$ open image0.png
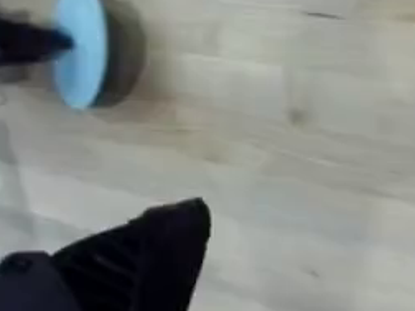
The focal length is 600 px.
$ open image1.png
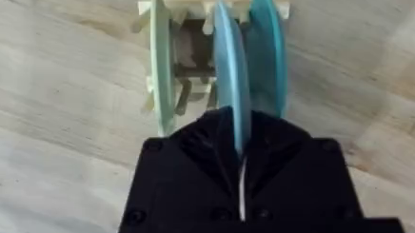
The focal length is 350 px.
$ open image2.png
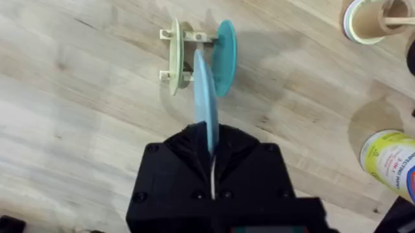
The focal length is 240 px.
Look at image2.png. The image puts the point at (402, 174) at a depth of 399 mm.
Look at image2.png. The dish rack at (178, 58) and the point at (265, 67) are 196 mm apart.
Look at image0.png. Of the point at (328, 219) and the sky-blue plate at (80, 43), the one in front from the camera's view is the point at (328, 219).
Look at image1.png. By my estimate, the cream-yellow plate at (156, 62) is 206 mm from the camera.
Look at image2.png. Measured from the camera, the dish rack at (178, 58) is 305 mm away.
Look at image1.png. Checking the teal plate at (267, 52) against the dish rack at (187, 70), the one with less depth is the teal plate.
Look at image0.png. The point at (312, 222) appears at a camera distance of 493 mm.
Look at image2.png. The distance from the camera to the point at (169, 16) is 403 mm.
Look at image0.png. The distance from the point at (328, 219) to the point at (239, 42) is 170 mm.
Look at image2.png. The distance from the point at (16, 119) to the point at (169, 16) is 329 mm.
